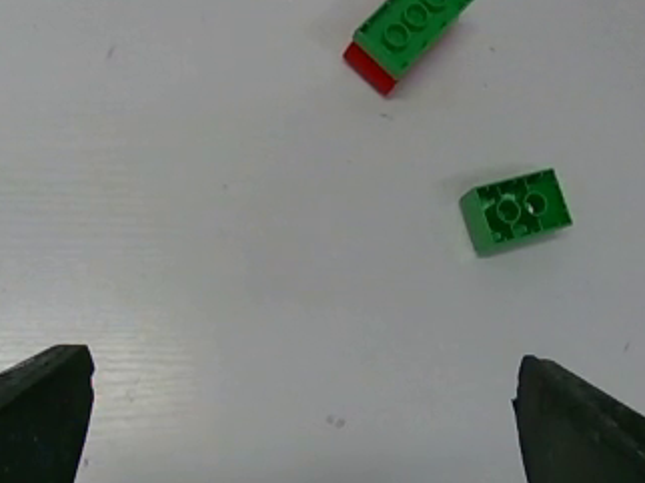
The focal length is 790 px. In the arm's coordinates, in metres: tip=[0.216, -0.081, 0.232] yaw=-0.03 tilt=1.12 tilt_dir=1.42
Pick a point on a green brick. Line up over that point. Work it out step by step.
Green brick: at (425, 5)
Spot straight below the gripper: (204, 424)
Gap right in the image ≈ 0.099 m
Gap up in the image ≈ 0.209 m
Image right, in the arm's axes = (cos(yaw), sin(yaw)) = (cos(-0.03), sin(-0.03)) = (1.000, -0.030)
Image up, in the arm's axes = (-sin(yaw), cos(yaw)) = (0.030, 1.000)
Move = gap right × image right + gap up × image up = 0.099 × (1.000, -0.030) + 0.209 × (0.030, 1.000) = (0.105, 0.206) m
Target = tip + move = (0.216, -0.081) + (0.105, 0.206) = (0.321, 0.125) m
Length of the move = √(0.105² + 0.206²) = 0.231 m
Already lined up (within 0.02 m)? 0.231 ≥ 0.02, so no
